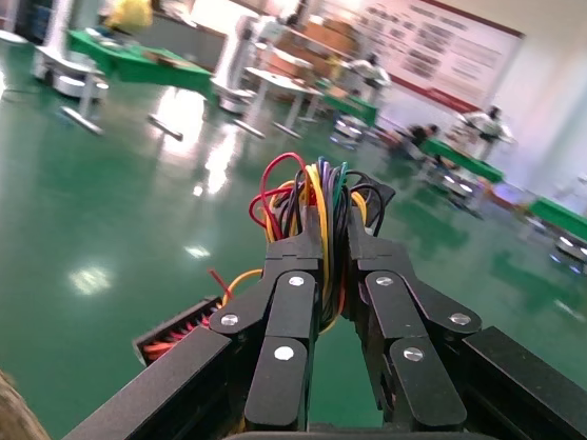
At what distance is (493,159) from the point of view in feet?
20.581

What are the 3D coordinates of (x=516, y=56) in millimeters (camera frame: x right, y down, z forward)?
(2977, -2183, 6007)

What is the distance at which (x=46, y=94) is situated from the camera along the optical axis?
395.6 cm

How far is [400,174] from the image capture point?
6.061 meters

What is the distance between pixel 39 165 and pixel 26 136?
0.455 meters

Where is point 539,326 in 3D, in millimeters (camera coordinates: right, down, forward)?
(1848, 805, 3409)

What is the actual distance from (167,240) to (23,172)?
3.221ft

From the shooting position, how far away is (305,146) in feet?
17.515

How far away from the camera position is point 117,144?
3515 mm

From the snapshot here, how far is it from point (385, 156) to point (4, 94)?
15.333 feet

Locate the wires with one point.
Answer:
(317, 184)

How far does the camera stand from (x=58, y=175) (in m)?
2.800

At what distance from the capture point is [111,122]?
3.870 m

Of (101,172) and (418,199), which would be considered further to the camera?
(418,199)

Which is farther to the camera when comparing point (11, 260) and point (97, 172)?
point (97, 172)

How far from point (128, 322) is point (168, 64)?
7.794 ft

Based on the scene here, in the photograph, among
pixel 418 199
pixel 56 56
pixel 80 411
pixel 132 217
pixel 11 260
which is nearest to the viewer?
pixel 80 411

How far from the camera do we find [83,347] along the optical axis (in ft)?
5.593
